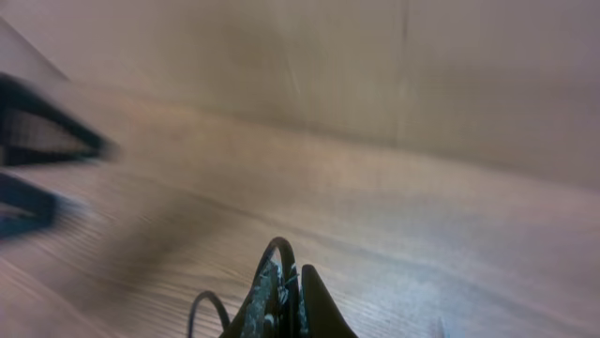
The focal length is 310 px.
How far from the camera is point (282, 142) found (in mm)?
501

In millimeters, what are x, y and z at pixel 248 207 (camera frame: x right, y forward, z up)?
(-72, 451, -58)

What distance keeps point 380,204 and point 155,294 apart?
329 mm

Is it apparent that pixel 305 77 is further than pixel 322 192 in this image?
No

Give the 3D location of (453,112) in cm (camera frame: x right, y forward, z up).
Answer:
(18.3, 35.4, 6.5)

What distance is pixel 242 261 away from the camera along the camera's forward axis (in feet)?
1.34

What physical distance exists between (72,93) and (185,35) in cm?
48.5

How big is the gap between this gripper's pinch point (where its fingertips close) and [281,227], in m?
0.33

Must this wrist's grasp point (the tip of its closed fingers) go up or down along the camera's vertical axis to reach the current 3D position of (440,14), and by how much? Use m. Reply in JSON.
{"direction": "up", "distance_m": 0.172}

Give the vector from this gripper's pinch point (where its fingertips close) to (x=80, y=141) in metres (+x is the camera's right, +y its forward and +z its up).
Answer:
(-0.160, 0.128, 0.054)

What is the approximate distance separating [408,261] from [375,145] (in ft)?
0.57

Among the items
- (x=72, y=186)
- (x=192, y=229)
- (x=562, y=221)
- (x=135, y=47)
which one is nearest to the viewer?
(x=562, y=221)

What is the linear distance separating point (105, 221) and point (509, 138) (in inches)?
23.51

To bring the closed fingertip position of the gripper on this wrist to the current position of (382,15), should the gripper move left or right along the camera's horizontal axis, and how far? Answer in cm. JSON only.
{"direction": "right", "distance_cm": 8.2}

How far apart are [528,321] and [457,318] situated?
0.07 m

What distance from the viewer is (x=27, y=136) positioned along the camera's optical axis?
21.2 centimetres

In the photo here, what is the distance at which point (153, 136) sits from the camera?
0.58 meters

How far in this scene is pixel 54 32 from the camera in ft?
1.94

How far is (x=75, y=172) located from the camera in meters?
0.58

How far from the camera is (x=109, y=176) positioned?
55.2cm

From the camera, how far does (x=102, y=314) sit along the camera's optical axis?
1.361 ft

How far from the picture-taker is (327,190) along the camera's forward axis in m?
0.44

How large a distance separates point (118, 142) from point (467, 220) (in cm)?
61.6

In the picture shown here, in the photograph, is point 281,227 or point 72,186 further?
point 72,186

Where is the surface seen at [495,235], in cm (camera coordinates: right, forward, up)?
(23.2, 35.3, -7.9)

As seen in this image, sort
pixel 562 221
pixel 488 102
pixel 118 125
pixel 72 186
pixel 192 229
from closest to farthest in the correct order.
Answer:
pixel 488 102
pixel 562 221
pixel 192 229
pixel 72 186
pixel 118 125

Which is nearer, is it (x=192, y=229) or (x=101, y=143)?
(x=101, y=143)
